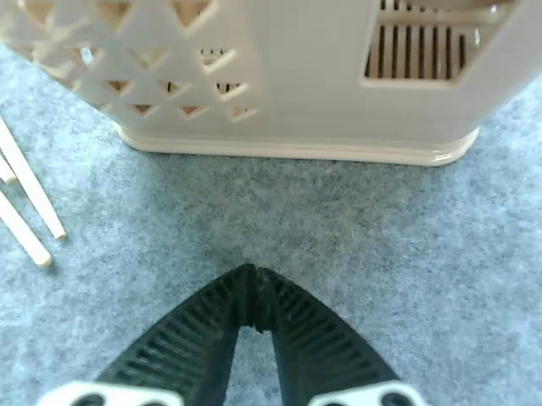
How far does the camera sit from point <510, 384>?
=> 128 mm.
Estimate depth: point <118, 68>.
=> 97 mm.
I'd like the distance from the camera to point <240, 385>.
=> 134 mm.
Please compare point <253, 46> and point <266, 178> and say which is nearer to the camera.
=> Point <253, 46>.
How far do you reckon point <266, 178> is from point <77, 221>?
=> 78 mm.
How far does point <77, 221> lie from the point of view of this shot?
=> 153 mm.
